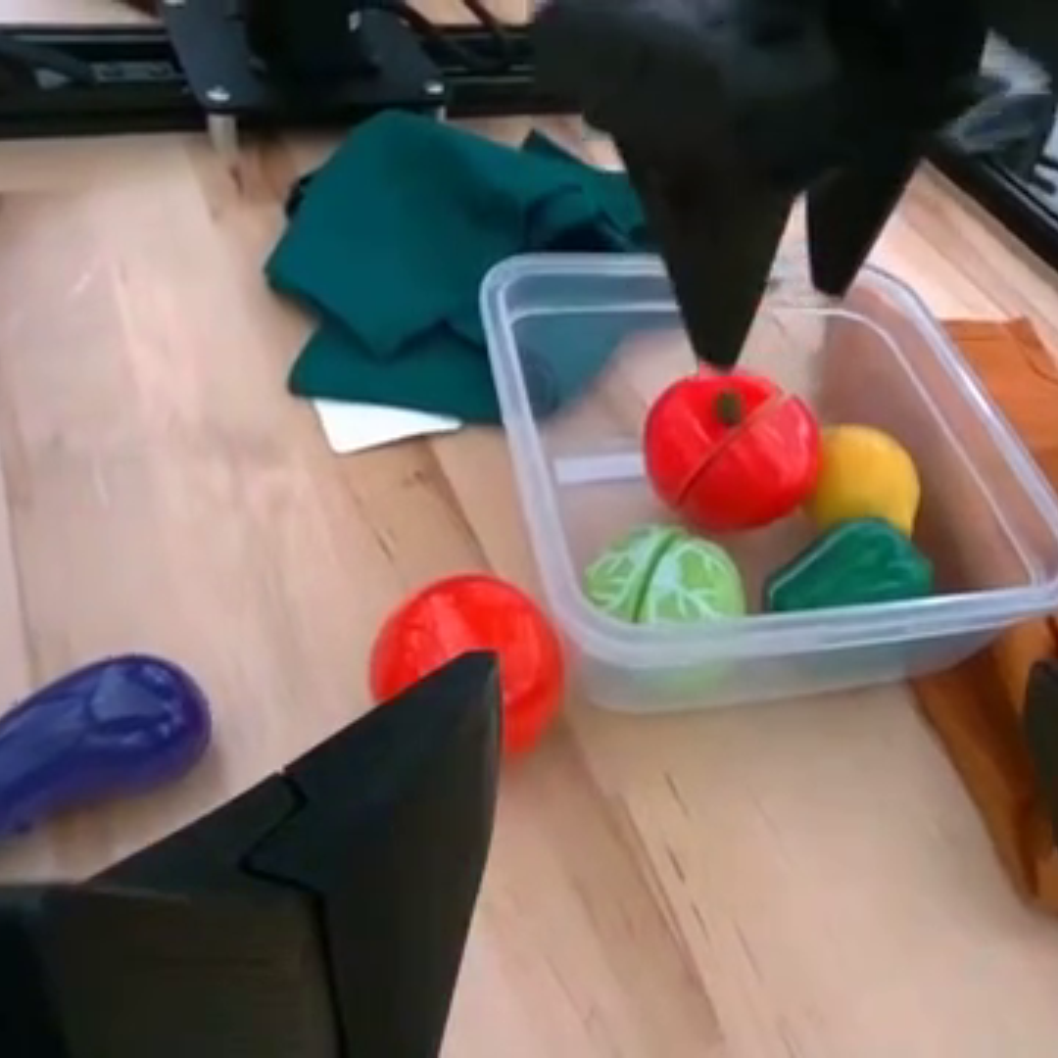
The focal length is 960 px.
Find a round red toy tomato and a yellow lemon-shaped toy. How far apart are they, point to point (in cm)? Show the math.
Round red toy tomato: at (730, 430), depth ≈ 31.4 cm
Yellow lemon-shaped toy: at (868, 471), depth ≈ 33.9 cm
Difference across the image ≈ 5.2 cm
Depth difference = 33.9 − 31.4 = 2.5 cm
Straight-line distance = √(difference across the image² + depth difference²) = √(5.2² + 2.5²) = 5.8 cm
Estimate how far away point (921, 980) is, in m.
0.266
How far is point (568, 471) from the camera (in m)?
0.368
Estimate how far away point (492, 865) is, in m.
0.264
